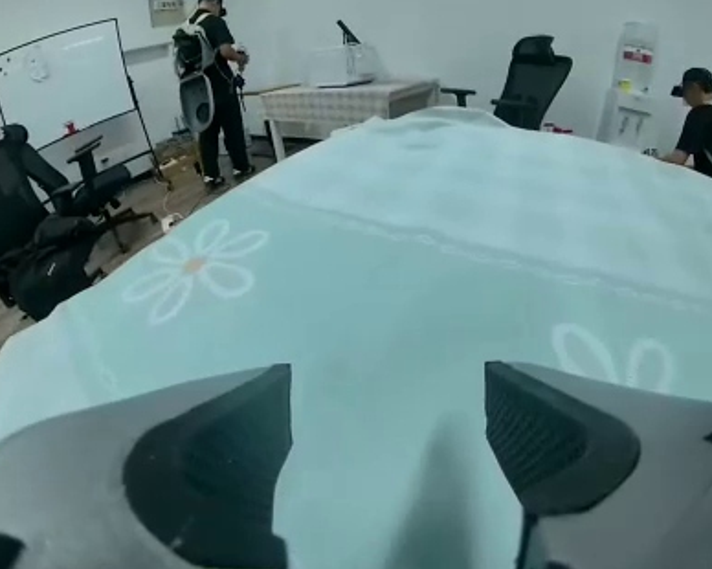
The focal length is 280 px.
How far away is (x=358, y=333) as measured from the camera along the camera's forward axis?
0.202m

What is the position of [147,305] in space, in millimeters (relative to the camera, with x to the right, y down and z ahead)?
(-194, 26, 236)

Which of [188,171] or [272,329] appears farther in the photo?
[188,171]

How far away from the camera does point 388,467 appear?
14.2cm

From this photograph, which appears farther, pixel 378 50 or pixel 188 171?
pixel 188 171

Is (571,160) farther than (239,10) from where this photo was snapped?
No

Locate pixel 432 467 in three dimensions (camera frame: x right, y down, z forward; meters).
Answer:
(0.038, 0.100, 0.138)

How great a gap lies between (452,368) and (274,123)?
2074 millimetres

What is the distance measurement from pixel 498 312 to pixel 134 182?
382.8 cm

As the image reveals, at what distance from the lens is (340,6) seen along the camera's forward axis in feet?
5.599

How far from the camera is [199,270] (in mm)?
262

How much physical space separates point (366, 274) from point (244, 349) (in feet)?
0.371

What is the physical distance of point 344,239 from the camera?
10.86 inches

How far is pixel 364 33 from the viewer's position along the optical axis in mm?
1800

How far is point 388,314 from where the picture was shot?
21.0 centimetres

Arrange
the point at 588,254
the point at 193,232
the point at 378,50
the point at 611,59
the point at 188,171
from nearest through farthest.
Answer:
the point at 588,254 → the point at 193,232 → the point at 611,59 → the point at 378,50 → the point at 188,171

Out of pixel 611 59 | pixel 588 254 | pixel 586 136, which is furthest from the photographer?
pixel 586 136

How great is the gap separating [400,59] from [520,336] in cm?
252.3

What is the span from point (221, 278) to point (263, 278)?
0.141 feet

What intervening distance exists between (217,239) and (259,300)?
0.374 ft

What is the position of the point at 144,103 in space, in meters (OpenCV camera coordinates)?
(-2.438, -1.857, 2.308)

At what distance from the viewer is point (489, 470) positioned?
0.130m

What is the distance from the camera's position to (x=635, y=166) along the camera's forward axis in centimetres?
31.5
